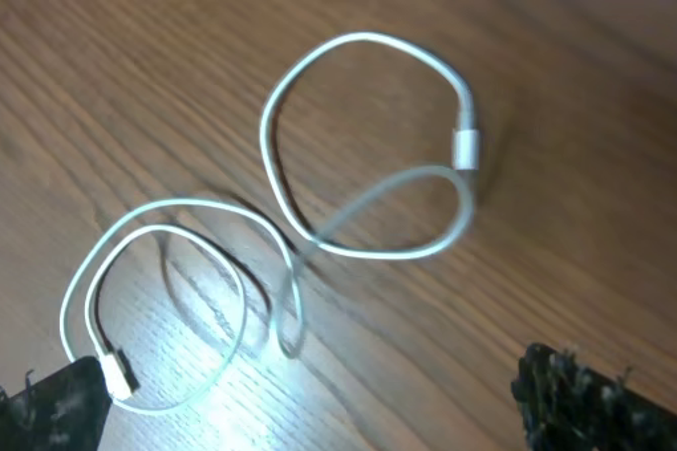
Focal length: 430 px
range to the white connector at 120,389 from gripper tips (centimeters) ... 20
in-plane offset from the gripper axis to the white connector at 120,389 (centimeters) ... left 11 and down 12
